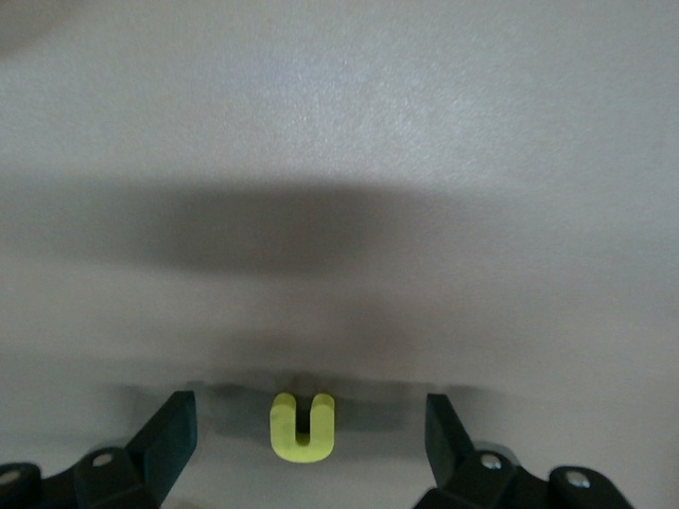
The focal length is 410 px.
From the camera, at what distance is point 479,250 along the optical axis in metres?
0.14

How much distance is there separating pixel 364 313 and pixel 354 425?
0.150 feet

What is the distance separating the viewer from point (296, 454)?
151 mm

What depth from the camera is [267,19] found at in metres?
0.13

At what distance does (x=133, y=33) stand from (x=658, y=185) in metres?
0.18

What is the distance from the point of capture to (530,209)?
0.462 ft

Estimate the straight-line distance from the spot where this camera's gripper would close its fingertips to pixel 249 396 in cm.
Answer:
2.7

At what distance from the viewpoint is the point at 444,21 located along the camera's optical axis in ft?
0.42

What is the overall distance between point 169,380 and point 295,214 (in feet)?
0.26

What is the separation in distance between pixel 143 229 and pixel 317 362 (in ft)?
0.26

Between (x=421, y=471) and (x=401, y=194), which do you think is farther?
(x=421, y=471)

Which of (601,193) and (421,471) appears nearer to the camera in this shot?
(601,193)

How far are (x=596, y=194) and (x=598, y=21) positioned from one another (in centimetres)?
5.5

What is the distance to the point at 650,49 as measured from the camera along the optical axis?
0.429 feet

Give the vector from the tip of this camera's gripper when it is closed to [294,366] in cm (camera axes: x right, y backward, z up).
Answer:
(-0.7, 1.1, 1.9)

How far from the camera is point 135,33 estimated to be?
129mm

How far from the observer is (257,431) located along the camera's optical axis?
158 mm

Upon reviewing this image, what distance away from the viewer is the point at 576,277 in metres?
0.15

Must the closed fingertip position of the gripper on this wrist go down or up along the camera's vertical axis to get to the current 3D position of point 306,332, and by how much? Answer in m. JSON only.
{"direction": "up", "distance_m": 0.032}

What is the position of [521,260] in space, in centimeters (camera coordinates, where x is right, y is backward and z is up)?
(6.3, -14.4, -0.1)

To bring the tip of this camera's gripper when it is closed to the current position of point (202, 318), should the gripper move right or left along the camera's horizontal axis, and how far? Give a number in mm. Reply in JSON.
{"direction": "left", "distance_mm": 40}

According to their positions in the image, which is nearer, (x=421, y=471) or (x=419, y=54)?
(x=419, y=54)

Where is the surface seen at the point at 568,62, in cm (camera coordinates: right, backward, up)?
(7.3, -13.2, 6.3)

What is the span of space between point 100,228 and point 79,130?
0.03 metres

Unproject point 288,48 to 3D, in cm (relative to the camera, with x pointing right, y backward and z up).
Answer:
(-1.7, -13.1, 6.7)
